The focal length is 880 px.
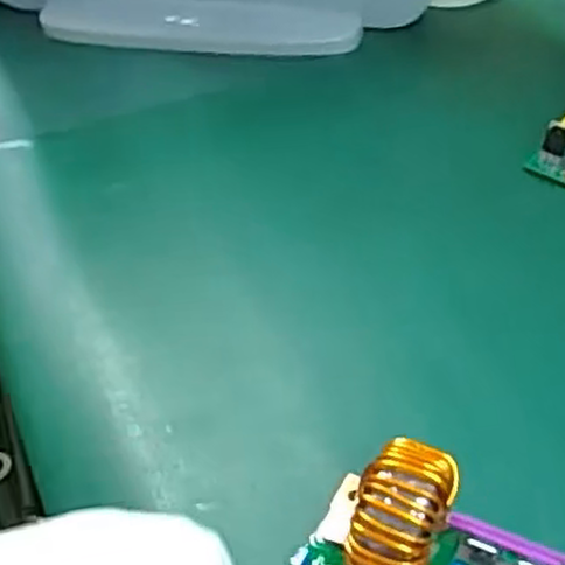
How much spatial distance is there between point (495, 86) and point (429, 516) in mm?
393

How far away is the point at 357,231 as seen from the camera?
0.59 meters

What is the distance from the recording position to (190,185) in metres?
0.63

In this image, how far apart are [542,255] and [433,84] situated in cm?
18.4

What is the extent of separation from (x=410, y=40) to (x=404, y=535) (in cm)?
47.8

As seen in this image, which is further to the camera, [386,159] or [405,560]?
[386,159]

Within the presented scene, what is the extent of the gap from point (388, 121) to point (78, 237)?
0.765 ft

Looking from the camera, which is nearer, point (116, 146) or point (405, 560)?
point (405, 560)

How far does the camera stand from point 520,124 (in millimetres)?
619

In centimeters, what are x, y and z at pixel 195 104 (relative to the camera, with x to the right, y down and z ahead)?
(-6.2, -13.1, 68.7)

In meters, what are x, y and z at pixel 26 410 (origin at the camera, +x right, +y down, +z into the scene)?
(-0.136, 0.070, 0.494)

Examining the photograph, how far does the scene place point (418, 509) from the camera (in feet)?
1.18

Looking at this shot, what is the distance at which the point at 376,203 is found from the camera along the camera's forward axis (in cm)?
60.5

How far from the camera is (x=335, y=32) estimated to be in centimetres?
70.6

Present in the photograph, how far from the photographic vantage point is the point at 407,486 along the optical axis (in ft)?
1.20

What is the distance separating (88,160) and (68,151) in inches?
0.80

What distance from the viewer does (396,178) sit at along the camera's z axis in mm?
616

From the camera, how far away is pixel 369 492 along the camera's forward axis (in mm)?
366

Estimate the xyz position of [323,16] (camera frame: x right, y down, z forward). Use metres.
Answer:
(0.036, -0.208, 0.718)

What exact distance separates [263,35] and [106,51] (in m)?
0.12
